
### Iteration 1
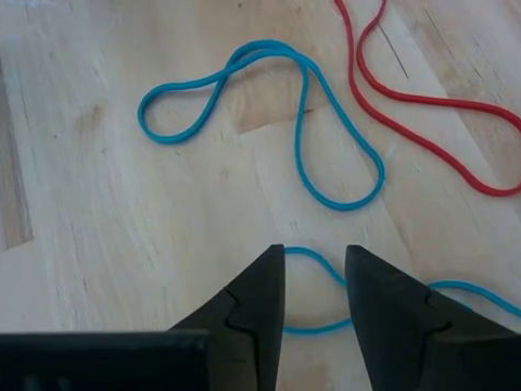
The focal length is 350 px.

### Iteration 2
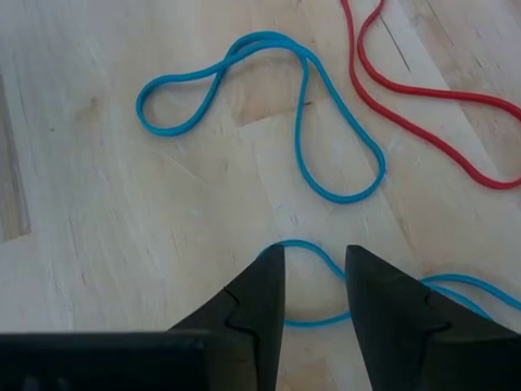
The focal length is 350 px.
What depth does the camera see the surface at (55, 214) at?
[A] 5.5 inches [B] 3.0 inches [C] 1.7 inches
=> A
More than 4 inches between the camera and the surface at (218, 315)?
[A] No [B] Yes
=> A
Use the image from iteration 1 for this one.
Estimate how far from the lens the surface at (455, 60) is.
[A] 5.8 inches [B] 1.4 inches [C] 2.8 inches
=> A
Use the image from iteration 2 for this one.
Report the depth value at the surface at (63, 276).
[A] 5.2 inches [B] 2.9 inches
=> A
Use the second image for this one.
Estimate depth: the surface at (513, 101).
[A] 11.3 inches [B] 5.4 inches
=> B
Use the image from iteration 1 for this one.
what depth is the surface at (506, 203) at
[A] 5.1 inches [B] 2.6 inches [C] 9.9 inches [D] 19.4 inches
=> A
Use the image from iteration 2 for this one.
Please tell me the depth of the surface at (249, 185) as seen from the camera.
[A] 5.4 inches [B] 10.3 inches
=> A
